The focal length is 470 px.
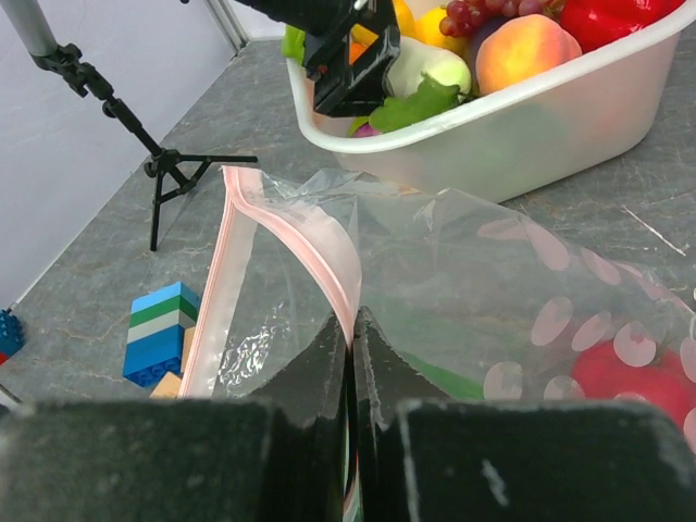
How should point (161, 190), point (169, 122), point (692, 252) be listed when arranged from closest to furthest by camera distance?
1. point (692, 252)
2. point (161, 190)
3. point (169, 122)

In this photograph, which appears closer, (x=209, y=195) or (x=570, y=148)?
(x=570, y=148)

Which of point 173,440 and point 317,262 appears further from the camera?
point 317,262

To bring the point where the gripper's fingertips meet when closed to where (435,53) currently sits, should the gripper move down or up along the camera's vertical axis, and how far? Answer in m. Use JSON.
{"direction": "up", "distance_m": 0.196}

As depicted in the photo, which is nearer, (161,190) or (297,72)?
(297,72)

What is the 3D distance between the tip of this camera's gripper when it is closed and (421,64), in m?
0.319

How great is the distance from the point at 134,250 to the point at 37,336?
16.0 cm

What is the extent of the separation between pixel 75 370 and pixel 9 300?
29.3 centimetres

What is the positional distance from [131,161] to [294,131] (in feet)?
1.174

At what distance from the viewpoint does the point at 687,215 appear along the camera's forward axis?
391 millimetres

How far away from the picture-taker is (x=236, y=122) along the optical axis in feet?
2.437

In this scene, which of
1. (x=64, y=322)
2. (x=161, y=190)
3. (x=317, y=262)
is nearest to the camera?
(x=317, y=262)

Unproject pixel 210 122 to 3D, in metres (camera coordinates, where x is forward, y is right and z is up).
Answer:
(0.773, -0.225, 0.227)

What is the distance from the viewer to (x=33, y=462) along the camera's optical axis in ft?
0.102

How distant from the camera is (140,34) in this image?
2.651 ft

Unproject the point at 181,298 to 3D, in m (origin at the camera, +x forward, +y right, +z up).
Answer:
(0.510, -0.180, -0.041)

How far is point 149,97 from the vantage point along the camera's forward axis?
0.849 m

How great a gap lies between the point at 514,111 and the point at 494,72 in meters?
0.038

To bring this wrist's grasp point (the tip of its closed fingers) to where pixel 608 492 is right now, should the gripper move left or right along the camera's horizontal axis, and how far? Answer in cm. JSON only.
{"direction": "right", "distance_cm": 1.6}

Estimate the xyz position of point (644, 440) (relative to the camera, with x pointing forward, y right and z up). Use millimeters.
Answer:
(31, 20, -12)

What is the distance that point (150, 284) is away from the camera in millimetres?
586

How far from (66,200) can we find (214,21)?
446 mm

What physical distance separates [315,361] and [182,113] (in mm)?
923

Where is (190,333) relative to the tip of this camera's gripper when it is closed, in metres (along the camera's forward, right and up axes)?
(0.328, -0.160, -0.056)

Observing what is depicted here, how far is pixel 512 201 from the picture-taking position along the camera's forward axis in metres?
0.462

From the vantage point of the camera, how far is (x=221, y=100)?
0.802 metres

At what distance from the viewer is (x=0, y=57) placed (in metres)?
0.656
